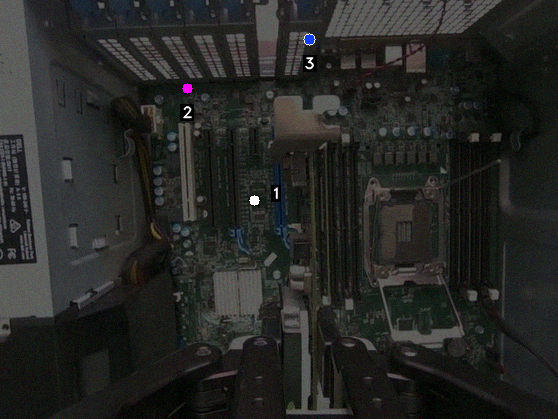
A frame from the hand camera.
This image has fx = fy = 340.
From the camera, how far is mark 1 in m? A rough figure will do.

Looks like 0.32m.

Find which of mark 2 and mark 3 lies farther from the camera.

That would be mark 2.

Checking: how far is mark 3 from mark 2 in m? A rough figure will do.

About 0.13m, straight-line.

